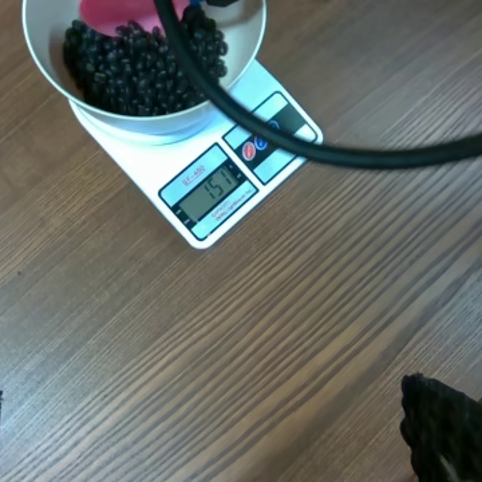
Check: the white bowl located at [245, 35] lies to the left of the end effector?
No.
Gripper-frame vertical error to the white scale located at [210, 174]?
Move the gripper 3.8 cm down.
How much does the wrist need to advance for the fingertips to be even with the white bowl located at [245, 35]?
It's 29.4 cm.
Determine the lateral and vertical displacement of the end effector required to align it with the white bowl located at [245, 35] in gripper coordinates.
Move the gripper 2.6 cm right and 6.8 cm up.
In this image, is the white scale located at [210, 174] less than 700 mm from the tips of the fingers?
Yes.
